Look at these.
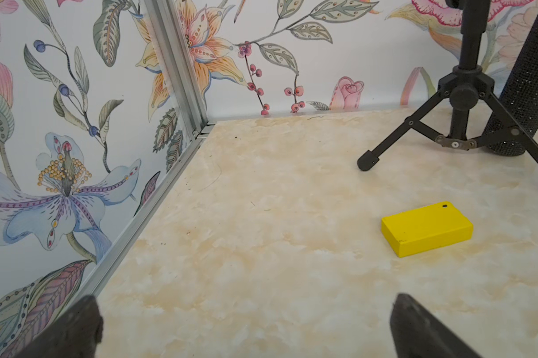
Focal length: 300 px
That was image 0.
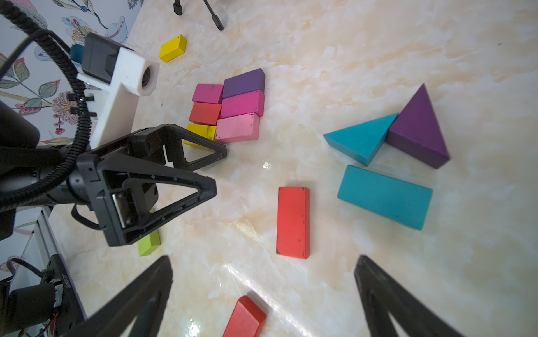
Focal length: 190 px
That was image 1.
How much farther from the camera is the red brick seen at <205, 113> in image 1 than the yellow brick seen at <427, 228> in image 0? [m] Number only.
0.039
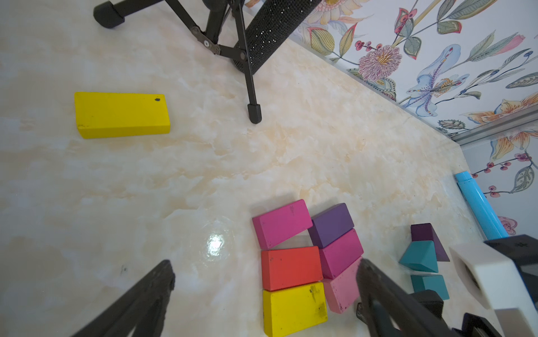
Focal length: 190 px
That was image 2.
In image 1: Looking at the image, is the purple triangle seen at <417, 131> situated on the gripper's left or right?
right
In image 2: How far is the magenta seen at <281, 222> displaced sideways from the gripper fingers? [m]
right 0.015
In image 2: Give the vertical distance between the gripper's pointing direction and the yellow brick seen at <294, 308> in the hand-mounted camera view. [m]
down 0.091
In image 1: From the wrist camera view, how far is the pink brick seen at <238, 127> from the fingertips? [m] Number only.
0.175
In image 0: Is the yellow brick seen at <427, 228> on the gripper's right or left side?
right
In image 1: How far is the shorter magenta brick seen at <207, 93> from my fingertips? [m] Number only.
0.256
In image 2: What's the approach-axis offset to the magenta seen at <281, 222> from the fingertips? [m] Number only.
0.079
